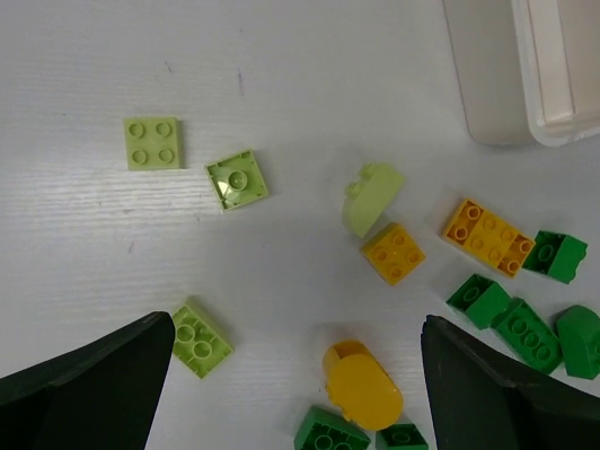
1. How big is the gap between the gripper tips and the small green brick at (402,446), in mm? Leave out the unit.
218
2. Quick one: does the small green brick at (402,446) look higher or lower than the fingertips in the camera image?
lower
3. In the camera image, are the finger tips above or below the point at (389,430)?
above
